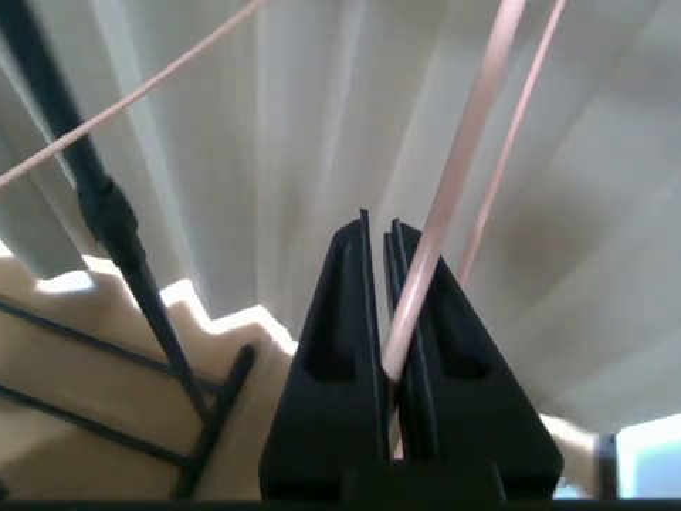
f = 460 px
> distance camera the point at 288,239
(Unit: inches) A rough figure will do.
29 inches
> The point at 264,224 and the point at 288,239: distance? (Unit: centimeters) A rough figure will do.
5 centimeters
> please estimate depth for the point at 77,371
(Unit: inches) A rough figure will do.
39 inches
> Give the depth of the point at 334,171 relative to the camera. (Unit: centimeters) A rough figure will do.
57 centimeters
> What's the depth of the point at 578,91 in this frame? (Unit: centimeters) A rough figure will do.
40 centimeters
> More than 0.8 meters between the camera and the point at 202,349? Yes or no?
Yes
